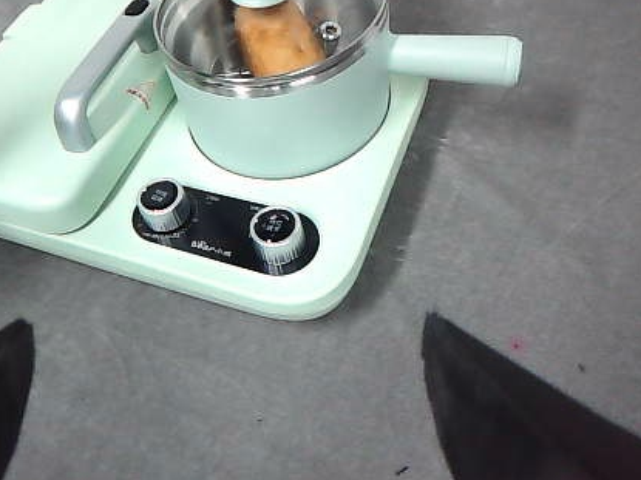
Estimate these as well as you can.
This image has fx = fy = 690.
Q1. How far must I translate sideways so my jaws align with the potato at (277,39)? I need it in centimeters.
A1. 3.2 centimeters to the right

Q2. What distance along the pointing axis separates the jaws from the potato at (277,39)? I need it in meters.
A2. Approx. 0.347 meters

